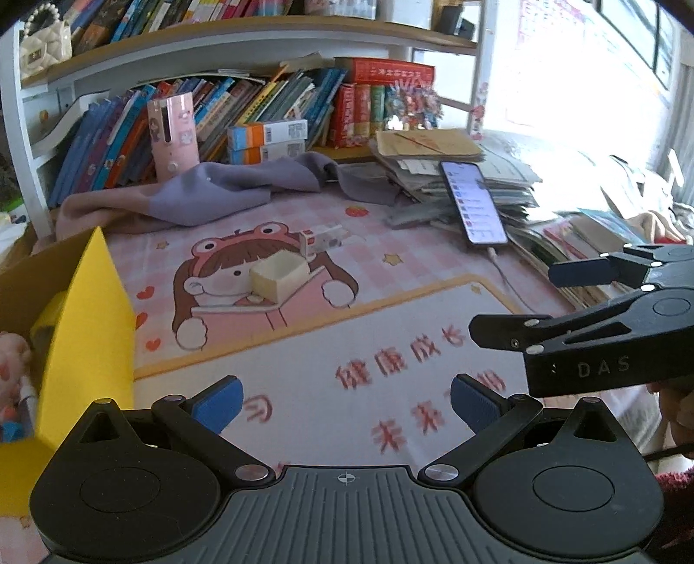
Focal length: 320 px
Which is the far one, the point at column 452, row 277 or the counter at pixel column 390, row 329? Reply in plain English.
The point at column 452, row 277, it's more distant.
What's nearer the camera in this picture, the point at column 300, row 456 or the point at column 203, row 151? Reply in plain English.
Pretty sure it's the point at column 300, row 456.
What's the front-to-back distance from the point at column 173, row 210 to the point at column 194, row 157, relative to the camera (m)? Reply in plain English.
I'd say 0.069 m.
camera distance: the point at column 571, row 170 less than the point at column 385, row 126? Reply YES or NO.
NO
